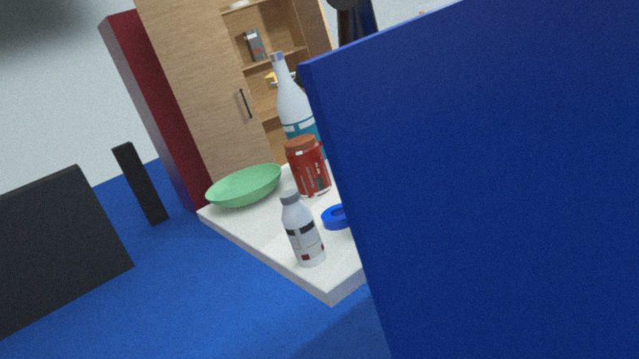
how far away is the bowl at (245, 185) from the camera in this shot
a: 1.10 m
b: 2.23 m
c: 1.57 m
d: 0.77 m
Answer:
a
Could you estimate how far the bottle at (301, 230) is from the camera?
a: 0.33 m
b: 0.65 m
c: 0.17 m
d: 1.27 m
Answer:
b
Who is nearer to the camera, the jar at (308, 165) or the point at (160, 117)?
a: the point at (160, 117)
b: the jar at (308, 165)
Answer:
b
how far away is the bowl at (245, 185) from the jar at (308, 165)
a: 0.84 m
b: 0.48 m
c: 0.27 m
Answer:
c
